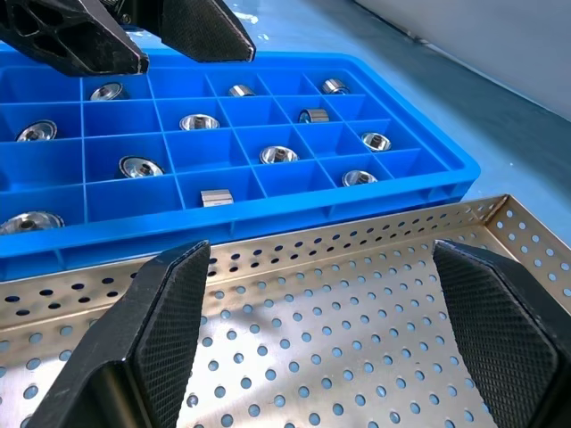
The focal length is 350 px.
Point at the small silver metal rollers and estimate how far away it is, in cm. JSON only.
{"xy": [279, 154], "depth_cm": 29.6}
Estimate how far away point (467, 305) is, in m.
0.083
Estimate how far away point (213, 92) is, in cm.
33.3
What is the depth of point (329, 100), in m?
0.377
